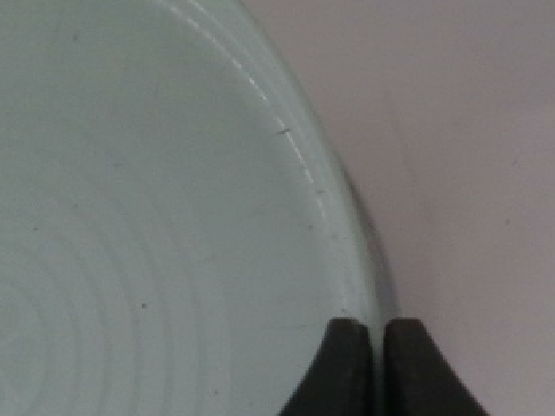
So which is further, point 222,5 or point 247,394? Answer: That would be point 222,5.
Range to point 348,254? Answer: Looks like 18.3 centimeters.
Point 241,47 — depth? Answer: That's 20.6 centimeters.
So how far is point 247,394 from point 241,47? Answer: roughly 10.1 centimeters
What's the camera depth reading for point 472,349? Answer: 18.1 centimeters from the camera.
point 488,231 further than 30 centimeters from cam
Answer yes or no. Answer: no
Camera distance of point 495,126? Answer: Its depth is about 18.2 centimeters.
